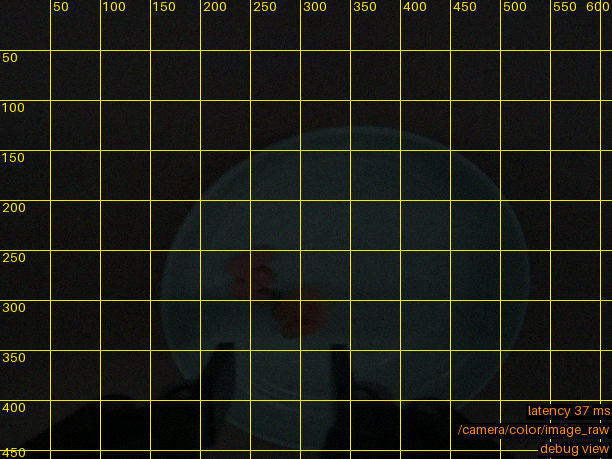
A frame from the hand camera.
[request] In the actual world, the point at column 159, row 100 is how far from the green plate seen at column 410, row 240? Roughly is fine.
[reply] 153 mm.
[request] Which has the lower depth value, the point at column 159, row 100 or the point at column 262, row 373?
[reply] The point at column 159, row 100.
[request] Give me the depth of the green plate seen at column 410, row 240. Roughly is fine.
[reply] 211 mm.
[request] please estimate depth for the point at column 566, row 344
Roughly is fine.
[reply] 250 mm.
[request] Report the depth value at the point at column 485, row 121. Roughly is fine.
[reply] 198 mm.
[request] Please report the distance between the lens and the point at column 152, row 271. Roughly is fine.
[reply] 213 mm.
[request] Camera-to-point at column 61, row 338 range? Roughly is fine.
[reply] 223 mm.
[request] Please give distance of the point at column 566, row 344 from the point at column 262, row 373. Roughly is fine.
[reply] 206 mm.
